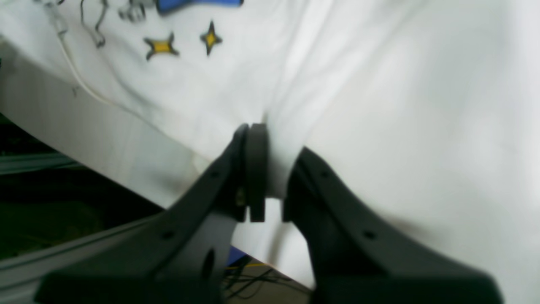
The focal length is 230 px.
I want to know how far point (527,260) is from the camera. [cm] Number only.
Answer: 11.0
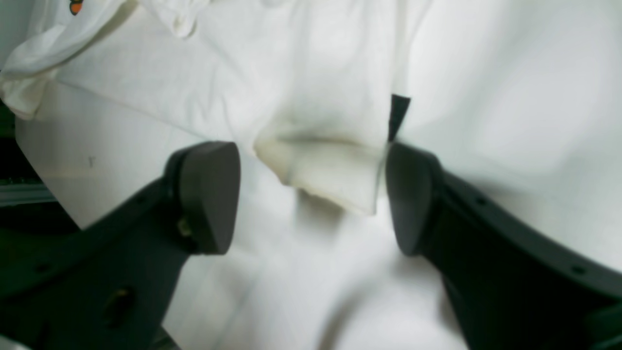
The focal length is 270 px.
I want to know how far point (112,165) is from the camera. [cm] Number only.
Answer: 28.0
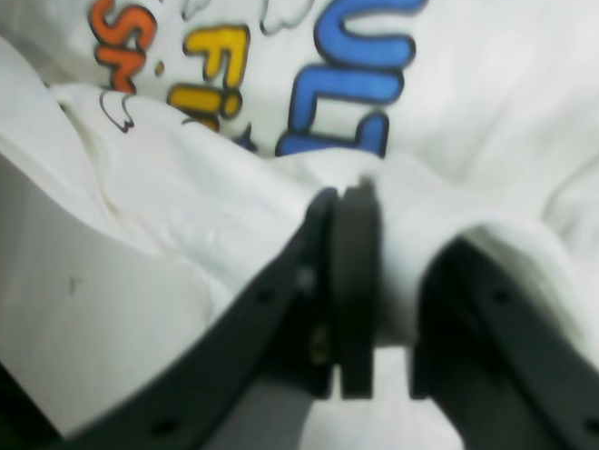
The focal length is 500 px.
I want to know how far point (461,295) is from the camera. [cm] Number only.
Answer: 8.2
